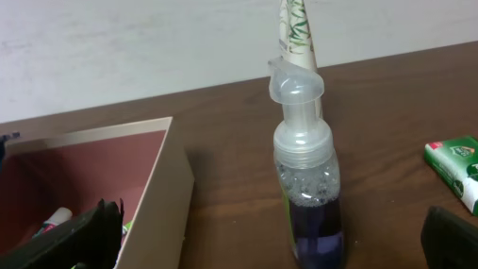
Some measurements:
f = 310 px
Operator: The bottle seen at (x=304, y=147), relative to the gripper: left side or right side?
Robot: right
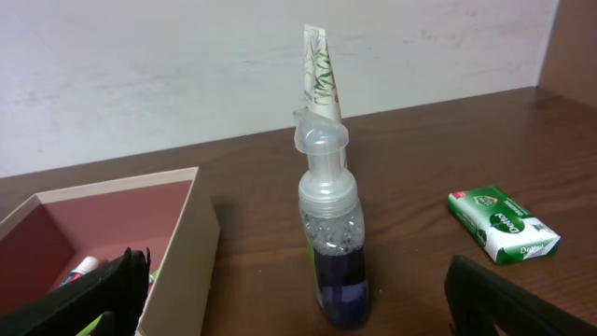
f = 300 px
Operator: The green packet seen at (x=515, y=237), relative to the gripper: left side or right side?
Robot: right
